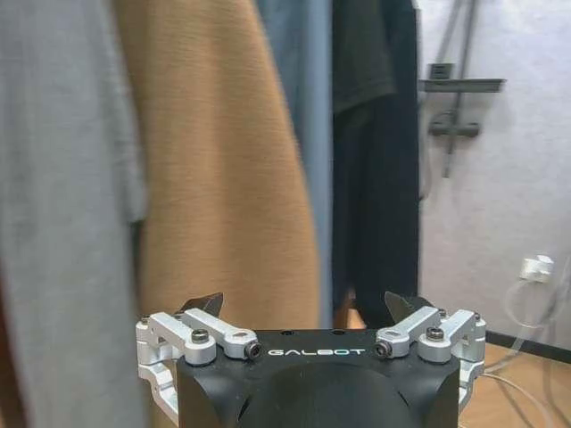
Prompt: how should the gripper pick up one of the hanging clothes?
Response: pinch the fabric gently and lift it without yanking, so it doesn't stretch or snag.

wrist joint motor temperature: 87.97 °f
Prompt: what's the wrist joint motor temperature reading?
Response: 87.97 °f

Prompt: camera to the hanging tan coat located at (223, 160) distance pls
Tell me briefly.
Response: Roughly 26 cm from the viewpoint.

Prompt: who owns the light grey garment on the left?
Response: i can't tell who owns it just from the photo.

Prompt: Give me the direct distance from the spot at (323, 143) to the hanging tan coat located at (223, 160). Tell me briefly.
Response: It's about 16 cm.

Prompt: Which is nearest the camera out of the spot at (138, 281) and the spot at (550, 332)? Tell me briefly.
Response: It's the spot at (138, 281).

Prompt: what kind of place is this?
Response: it looks like an indoor room with a grey wall and a light brown floor.

